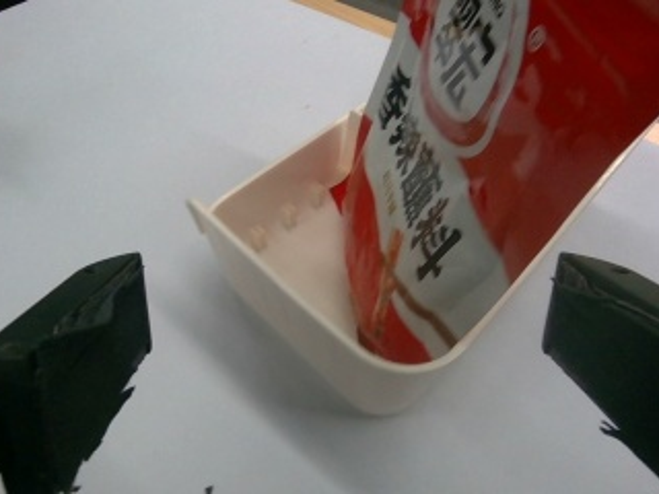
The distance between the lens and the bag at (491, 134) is 13.1 centimeters.
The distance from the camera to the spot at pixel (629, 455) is 22.3 centimeters.
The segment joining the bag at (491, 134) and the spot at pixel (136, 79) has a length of 35.3 centimeters.
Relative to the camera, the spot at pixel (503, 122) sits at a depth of 12.5 centimeters.
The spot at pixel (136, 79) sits 38.5 centimeters from the camera.
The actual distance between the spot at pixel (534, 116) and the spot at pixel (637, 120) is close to 2.6 centimeters.
